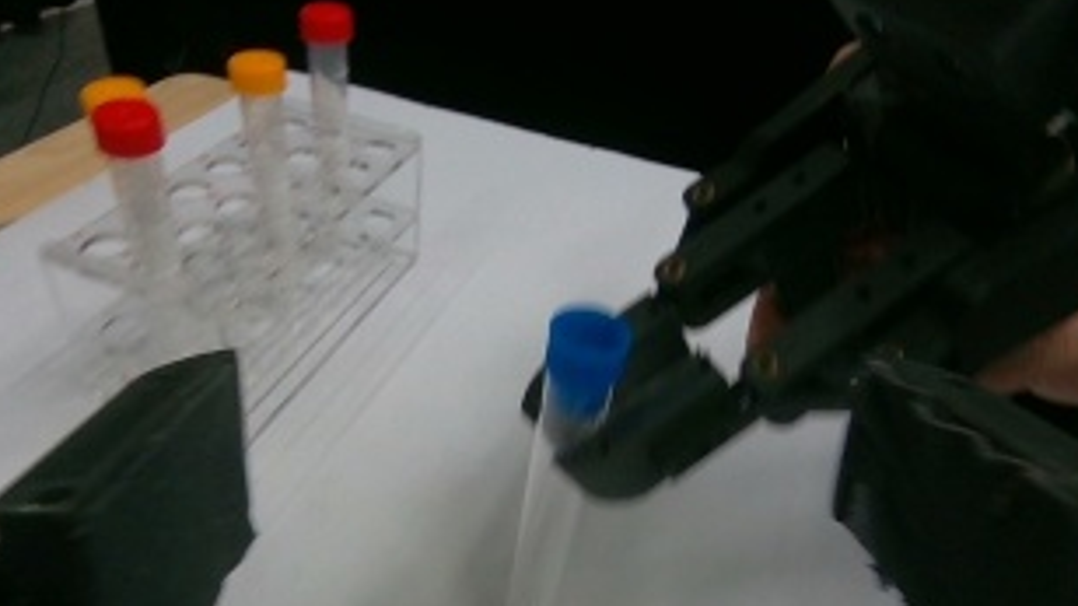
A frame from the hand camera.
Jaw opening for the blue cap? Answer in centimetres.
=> 1.5 cm
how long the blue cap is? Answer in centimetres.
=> 2.2 cm
